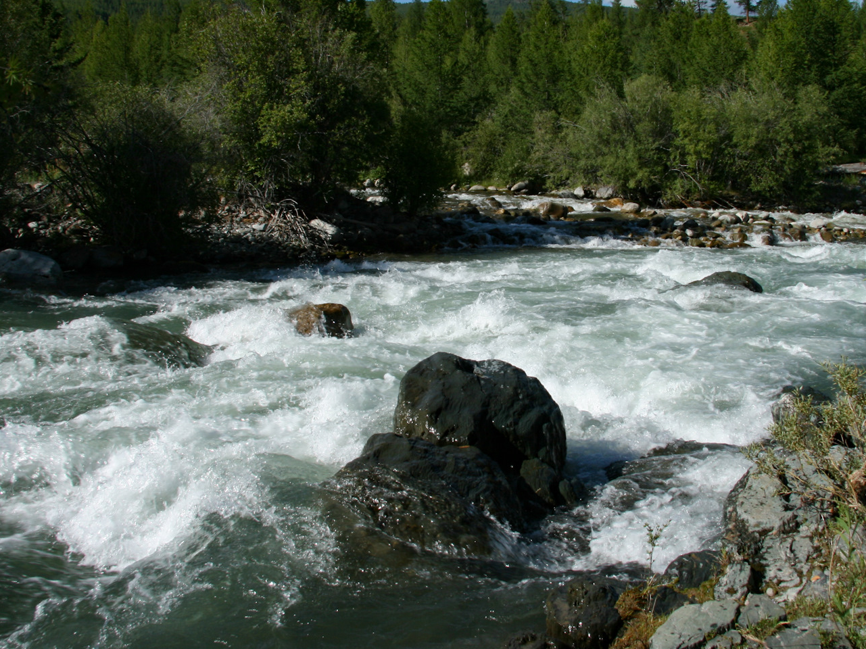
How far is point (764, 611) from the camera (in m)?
3.963
